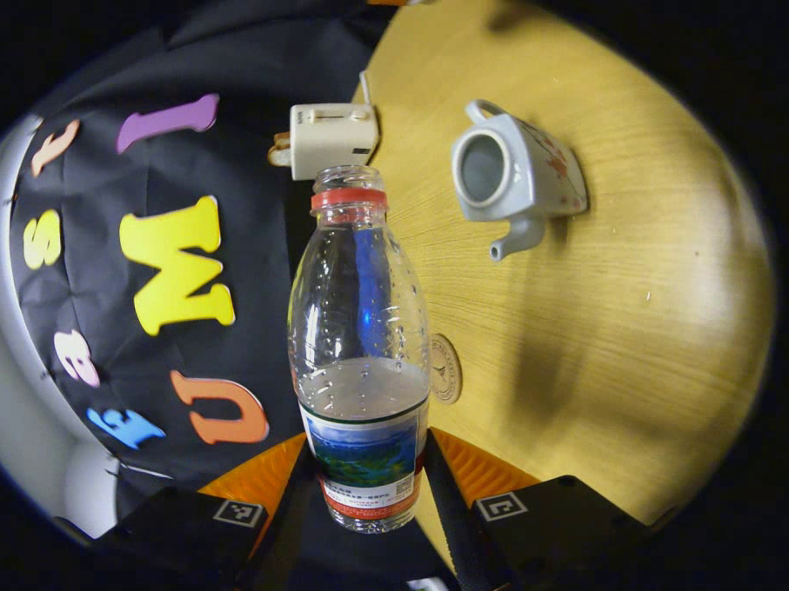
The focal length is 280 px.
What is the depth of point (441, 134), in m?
0.21
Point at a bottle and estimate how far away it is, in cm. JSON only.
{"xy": [358, 340], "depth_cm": 8.8}
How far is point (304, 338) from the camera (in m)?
0.09
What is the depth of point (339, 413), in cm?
8.9
